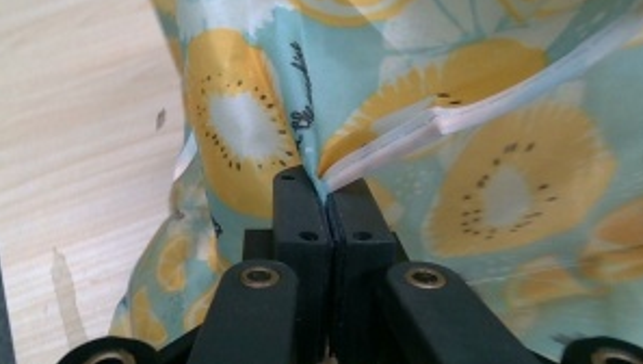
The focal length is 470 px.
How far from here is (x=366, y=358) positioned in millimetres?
87

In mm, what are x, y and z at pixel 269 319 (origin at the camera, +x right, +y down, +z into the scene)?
(-7, 19, 64)

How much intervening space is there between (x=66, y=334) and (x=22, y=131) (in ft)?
0.46

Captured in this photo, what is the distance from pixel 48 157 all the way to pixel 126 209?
0.07m

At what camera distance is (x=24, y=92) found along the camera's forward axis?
12.03 inches

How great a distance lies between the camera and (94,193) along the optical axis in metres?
0.27

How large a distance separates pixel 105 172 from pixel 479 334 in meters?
0.27

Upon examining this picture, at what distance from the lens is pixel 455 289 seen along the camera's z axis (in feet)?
0.24

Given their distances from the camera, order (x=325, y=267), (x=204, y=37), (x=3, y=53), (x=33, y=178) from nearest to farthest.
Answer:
(x=325, y=267), (x=204, y=37), (x=33, y=178), (x=3, y=53)

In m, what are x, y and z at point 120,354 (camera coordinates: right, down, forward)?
(-0.026, 0.023, 0.059)

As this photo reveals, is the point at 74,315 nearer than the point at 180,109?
Yes

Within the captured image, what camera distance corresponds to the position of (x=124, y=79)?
0.32 metres

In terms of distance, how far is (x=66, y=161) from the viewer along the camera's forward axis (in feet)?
0.92

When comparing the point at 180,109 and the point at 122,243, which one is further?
the point at 180,109

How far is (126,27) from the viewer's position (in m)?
0.34

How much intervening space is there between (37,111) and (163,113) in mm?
84

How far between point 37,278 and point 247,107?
203mm

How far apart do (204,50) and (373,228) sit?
0.230ft

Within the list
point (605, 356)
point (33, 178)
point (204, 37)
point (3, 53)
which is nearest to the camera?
point (605, 356)

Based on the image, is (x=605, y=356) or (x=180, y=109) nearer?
(x=605, y=356)

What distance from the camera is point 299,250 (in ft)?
0.27

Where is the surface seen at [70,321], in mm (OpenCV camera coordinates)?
(-133, 74, 234)

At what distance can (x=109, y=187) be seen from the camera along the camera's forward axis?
275 mm
